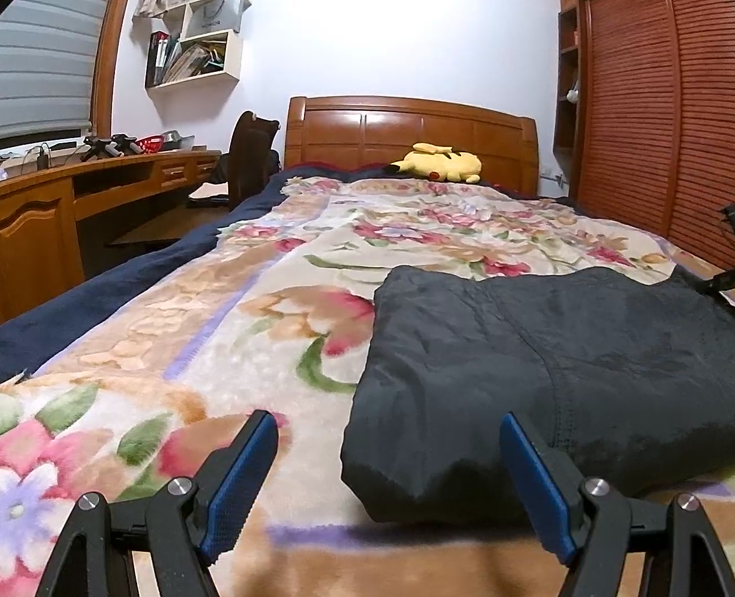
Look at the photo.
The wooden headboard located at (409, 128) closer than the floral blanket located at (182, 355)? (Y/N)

N

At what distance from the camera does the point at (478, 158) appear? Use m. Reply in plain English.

Somewhere near 1.76 m.

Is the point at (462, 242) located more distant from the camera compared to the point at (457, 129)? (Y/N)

N

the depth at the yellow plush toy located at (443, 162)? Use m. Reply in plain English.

I'd say 1.61 m.

